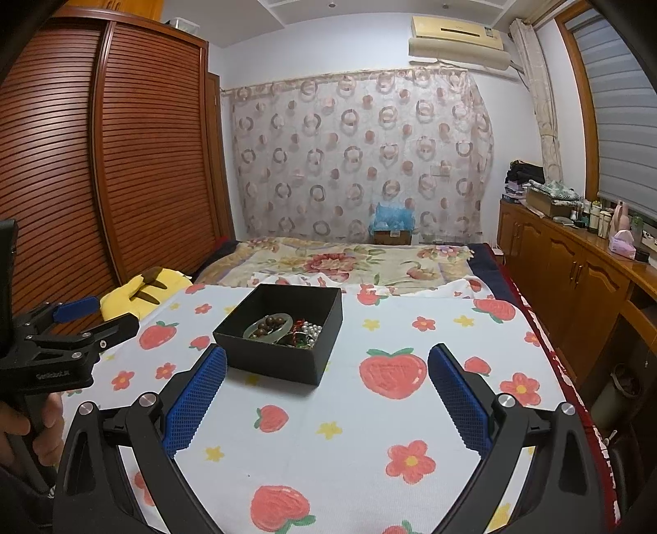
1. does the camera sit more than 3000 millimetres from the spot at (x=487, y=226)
Nope
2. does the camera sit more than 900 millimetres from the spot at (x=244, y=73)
Yep
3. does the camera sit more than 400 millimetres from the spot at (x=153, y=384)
Nope
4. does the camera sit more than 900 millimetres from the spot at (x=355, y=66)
Yep
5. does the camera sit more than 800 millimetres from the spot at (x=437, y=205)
Yep
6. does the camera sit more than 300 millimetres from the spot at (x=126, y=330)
Nope
